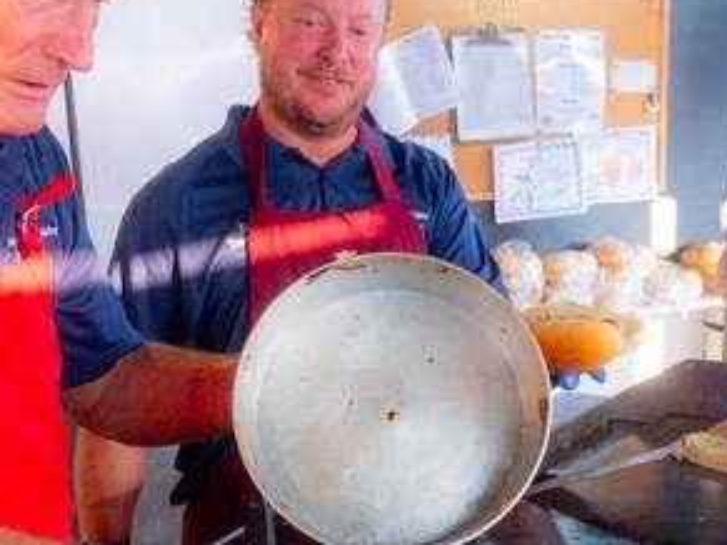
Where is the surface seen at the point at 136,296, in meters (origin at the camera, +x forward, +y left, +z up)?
(2.57, 0.52, -0.06)

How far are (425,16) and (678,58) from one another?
1335mm

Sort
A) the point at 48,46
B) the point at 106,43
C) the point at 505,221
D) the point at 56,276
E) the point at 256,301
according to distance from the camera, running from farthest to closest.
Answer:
the point at 505,221
the point at 106,43
the point at 256,301
the point at 56,276
the point at 48,46

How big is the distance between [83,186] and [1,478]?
1.76 m

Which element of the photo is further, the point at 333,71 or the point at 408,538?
the point at 333,71

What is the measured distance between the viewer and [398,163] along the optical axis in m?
2.88

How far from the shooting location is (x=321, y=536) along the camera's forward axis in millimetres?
1482

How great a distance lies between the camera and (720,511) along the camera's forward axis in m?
2.12

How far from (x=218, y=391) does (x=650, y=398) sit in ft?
3.74

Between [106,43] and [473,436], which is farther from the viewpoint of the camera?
[106,43]

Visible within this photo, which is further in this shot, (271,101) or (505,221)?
(505,221)

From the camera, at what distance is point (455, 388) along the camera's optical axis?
162 cm

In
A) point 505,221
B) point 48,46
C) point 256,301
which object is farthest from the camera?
point 505,221

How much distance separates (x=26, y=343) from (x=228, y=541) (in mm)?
565

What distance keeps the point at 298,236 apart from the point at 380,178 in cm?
28

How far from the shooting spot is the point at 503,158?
480cm

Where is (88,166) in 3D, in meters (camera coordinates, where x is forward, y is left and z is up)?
(3.20, 0.79, 0.30)

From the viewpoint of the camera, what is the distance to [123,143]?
3.30 m

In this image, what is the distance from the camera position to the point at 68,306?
76.9 inches

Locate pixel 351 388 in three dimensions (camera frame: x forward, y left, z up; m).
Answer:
(1.58, 0.02, -0.16)

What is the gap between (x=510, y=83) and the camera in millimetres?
4756

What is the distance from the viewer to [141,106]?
333 centimetres

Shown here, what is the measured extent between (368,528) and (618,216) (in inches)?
151
